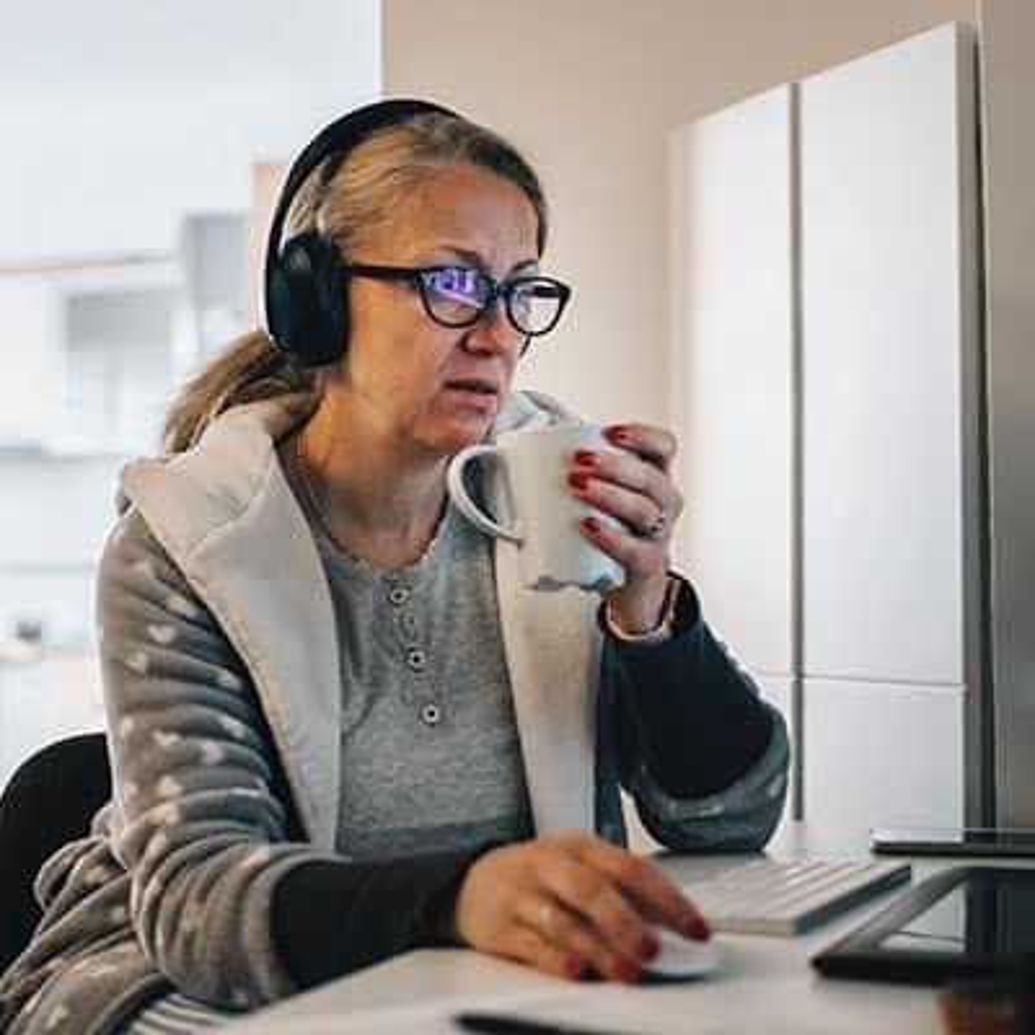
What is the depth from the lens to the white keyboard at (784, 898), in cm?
114.4
